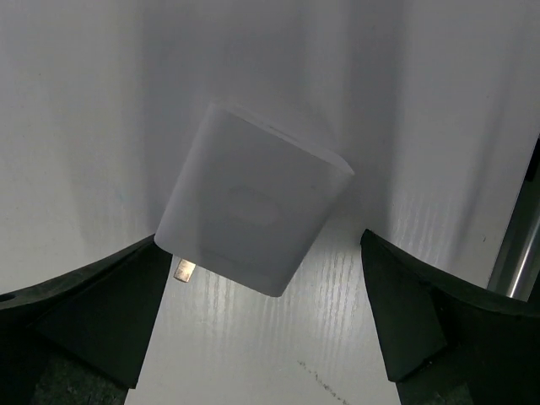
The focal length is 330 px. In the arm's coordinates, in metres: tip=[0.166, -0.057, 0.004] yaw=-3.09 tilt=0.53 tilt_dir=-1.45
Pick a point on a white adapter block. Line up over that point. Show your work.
White adapter block: at (253, 212)
Spot straight below the gripper: (265, 241)
Offset right in the picture ≈ -0.002 m
Offset up in the picture ≈ 0.025 m
Picture right, in the arm's axes = (cos(yaw), sin(yaw)) = (cos(-3.09), sin(-3.09)) = (-0.999, -0.052)
Picture up, in the arm's axes = (-sin(yaw), cos(yaw)) = (0.052, -0.999)
Move = offset right × picture right + offset up × picture up = -0.002 × (-0.999, -0.052) + 0.025 × (0.052, -0.999) = (0.003, -0.025) m
Goal = tip + move = (0.166, -0.057) + (0.003, -0.025) = (0.169, -0.082) m
Distance to move = √(0.003² + (-0.025)²) = 0.025 m
Lined up to begin with (within 0.02 m)? 0.025 ≥ 0.02, so no
